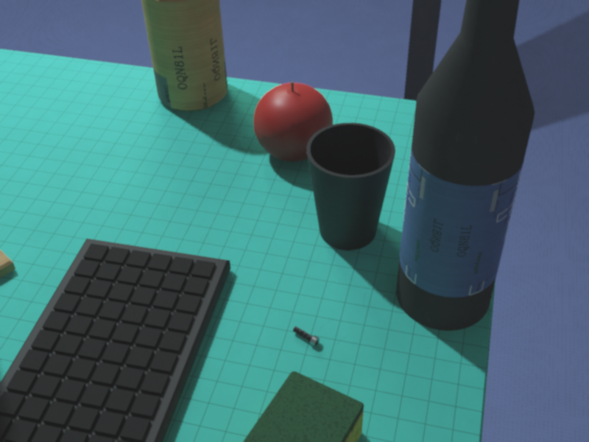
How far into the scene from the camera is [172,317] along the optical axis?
1.946 feet

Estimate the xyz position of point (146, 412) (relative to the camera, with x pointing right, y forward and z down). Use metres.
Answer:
(-0.103, 0.532, 0.133)

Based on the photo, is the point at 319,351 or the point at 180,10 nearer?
the point at 319,351

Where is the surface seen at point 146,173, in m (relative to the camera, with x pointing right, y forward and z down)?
(-0.144, 0.747, -0.046)

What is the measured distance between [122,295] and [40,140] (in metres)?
0.261

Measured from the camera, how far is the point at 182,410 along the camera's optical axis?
552 millimetres

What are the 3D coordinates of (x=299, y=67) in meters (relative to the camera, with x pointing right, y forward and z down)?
(0.015, 2.461, -0.494)

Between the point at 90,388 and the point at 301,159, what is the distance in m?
0.301

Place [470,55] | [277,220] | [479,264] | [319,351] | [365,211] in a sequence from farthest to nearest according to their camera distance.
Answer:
1. [277,220]
2. [365,211]
3. [319,351]
4. [479,264]
5. [470,55]

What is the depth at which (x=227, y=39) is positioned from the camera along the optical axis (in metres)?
2.598

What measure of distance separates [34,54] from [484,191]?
62.4 cm

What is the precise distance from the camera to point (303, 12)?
2.719 meters

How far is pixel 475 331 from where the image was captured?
0.599 meters

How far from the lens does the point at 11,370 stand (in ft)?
1.850

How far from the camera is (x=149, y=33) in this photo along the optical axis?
768 millimetres

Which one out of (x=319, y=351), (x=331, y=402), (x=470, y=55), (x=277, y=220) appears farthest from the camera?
(x=277, y=220)

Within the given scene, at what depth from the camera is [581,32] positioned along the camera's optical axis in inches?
101.72

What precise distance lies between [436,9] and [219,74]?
4.214 ft

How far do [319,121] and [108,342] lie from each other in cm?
28.1

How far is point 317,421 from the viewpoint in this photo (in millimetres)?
502

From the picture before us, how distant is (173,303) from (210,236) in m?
0.096

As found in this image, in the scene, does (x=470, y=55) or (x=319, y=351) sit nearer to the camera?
(x=470, y=55)

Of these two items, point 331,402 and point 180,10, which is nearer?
point 331,402
